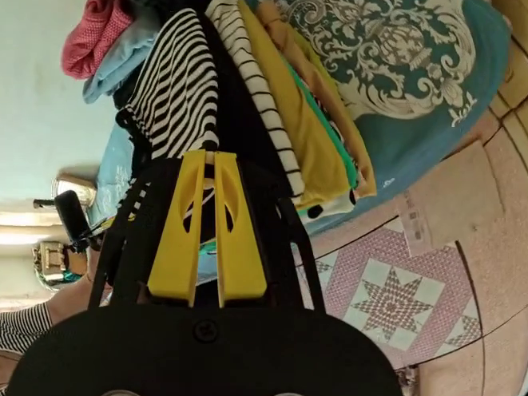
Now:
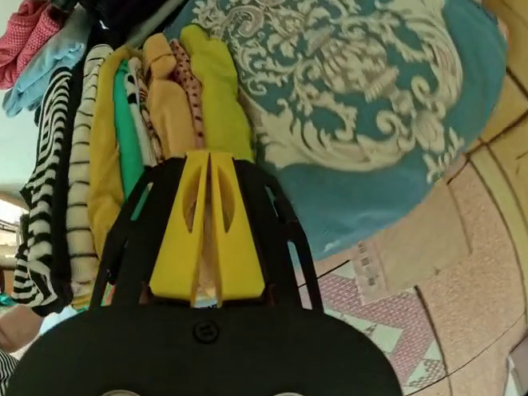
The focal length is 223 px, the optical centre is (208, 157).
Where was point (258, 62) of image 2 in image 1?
[327, 44]
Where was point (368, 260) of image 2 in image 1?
[415, 215]
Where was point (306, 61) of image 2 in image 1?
[366, 43]
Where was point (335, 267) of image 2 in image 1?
[385, 221]
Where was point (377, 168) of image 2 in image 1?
[418, 116]
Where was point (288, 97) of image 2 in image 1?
[354, 68]
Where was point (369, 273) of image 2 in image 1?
[416, 227]
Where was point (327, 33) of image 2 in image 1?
[380, 22]
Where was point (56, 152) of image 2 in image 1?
moved
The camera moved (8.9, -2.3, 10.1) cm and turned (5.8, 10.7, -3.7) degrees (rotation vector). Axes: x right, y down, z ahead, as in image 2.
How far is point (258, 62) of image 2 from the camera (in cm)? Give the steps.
In image 1: (327, 44)
Lens distortion: too large to triangulate
Depth by eye ≈ 30.1 cm
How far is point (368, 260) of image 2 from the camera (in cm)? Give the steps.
In image 1: (415, 215)
Lens distortion: too large to triangulate
Depth by eye ≈ 56.0 cm
